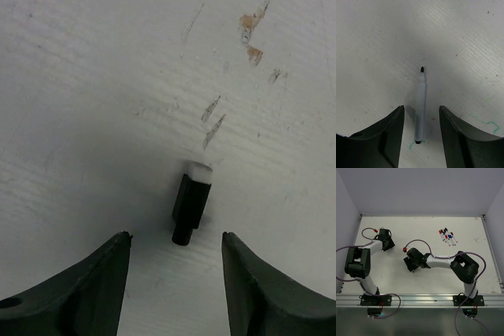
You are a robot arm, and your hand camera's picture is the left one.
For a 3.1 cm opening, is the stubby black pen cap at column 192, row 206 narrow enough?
yep

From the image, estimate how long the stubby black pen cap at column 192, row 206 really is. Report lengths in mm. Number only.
40

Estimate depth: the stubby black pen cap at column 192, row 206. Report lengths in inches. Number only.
5.8

